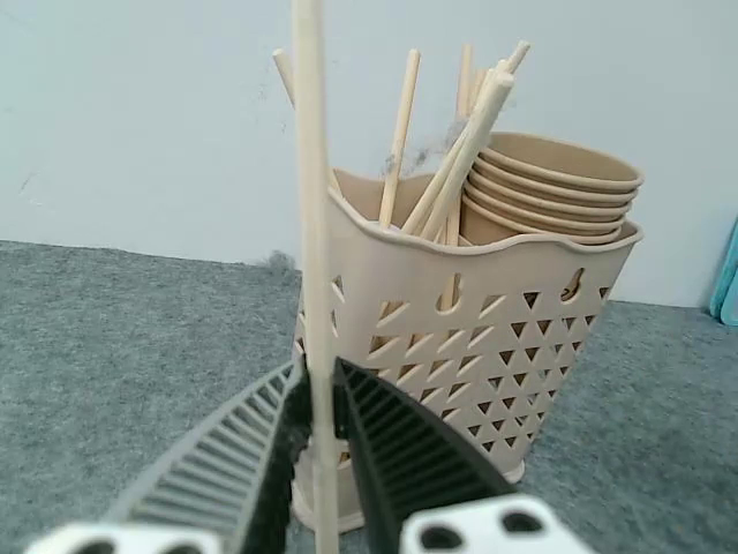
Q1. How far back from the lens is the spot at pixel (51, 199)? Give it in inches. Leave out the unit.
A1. 16.8

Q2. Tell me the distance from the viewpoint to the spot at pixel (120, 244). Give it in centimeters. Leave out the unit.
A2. 45.5

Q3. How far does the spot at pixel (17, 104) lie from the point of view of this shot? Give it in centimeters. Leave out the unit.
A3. 38.9

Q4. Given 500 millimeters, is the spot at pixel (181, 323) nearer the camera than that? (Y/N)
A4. Y.

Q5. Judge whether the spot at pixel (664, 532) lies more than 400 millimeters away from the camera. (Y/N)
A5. N.

